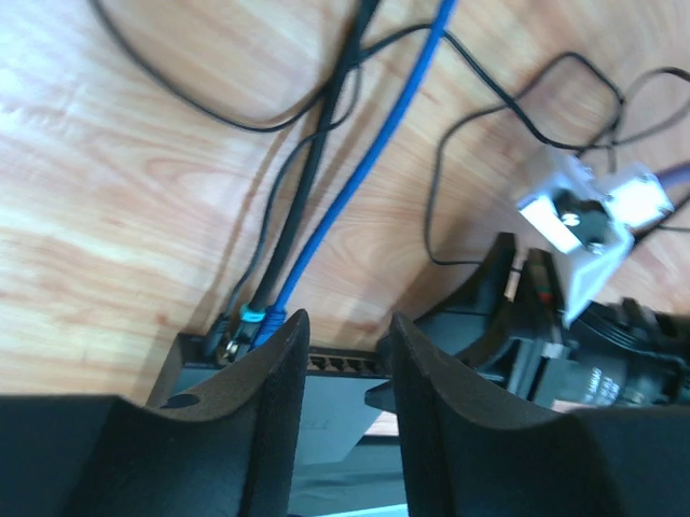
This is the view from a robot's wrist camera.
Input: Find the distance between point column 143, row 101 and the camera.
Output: 6.0in
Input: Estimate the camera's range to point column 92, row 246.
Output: 7.0in
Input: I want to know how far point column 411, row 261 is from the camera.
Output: 10.3in
